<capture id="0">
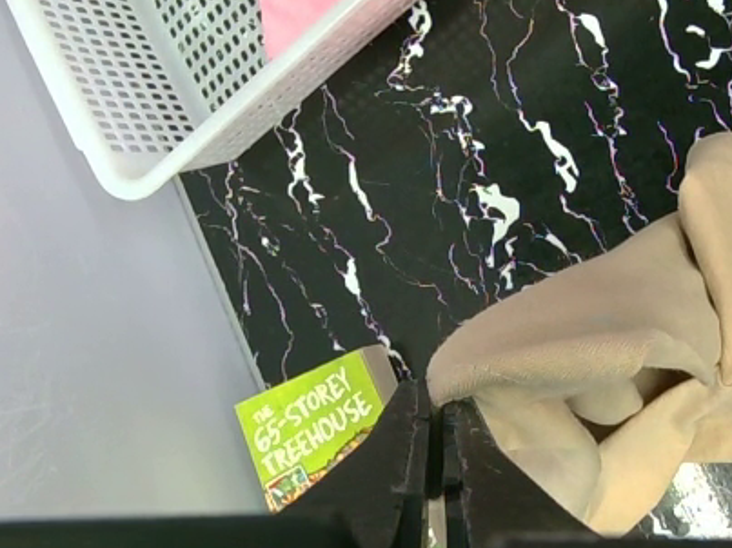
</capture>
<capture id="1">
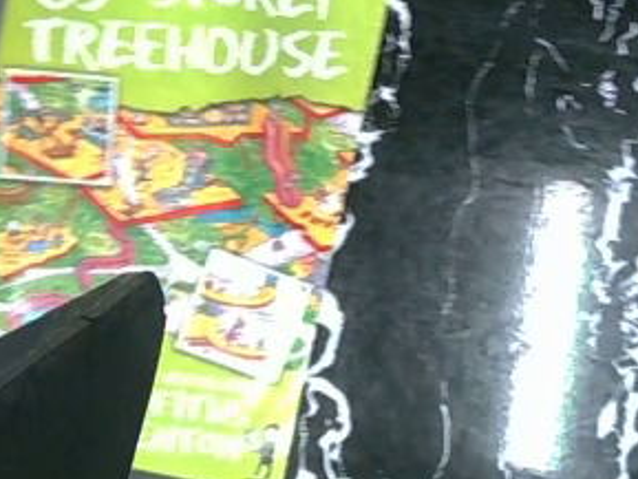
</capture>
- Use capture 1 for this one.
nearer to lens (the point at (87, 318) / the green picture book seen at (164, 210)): The point at (87, 318).
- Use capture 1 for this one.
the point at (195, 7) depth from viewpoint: 12.0 inches.
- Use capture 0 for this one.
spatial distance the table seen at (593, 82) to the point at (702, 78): 2.6 inches.
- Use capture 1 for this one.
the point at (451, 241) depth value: 13.4 inches.
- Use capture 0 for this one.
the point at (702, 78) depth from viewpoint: 16.4 inches.
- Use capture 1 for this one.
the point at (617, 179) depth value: 13.2 inches.
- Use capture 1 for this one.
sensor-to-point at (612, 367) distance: 13.6 inches.
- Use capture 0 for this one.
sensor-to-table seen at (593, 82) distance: 17.7 inches.
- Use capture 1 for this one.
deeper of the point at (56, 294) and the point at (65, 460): The point at (56, 294).
